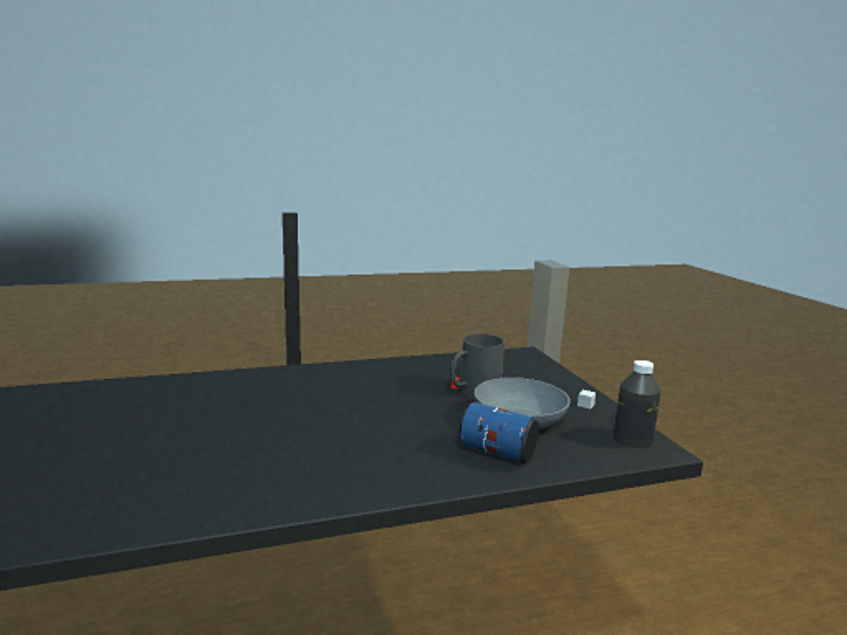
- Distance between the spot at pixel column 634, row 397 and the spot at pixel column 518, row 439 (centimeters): 22 cm
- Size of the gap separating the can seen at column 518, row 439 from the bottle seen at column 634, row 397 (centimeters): 15 cm
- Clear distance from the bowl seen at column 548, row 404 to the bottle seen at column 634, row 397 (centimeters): 8 cm
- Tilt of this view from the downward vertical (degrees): 74 deg
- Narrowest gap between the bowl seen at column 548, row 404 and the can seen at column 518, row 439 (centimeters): 1 cm
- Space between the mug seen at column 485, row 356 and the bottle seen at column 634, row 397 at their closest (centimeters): 23 cm
